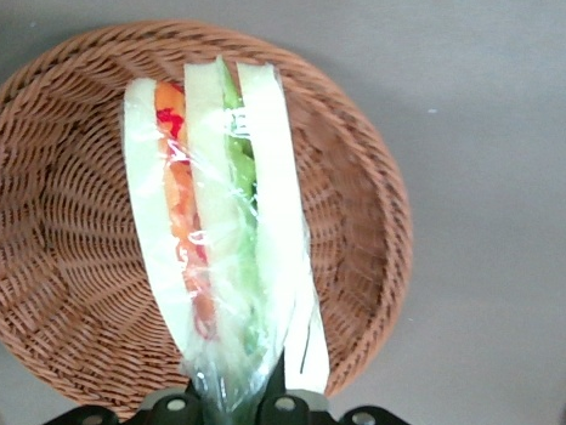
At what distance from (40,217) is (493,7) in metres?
0.34

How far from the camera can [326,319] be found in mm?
355

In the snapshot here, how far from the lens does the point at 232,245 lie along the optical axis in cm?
13.2

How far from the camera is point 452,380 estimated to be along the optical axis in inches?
16.18

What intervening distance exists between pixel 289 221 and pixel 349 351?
219mm

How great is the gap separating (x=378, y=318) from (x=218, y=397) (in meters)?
0.21

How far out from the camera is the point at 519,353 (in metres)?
0.40

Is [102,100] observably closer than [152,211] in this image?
No

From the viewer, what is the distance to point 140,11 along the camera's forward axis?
0.969 feet

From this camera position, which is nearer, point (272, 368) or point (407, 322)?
point (272, 368)

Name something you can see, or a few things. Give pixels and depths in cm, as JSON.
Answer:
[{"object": "wrapped sandwich", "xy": [218, 234], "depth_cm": 13.3}, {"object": "reddish-brown wicker basket", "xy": [45, 234], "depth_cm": 34.2}]

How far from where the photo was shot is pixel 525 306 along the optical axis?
381 millimetres

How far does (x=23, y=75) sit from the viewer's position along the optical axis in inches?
10.18

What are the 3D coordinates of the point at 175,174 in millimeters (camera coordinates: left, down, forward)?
(31, -11, 138)

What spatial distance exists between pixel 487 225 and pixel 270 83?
0.864 feet

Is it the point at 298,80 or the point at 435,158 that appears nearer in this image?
the point at 298,80

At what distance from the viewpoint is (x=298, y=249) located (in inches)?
5.40

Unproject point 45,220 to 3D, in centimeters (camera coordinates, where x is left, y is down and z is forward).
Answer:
(17.2, 0.6, 33.8)
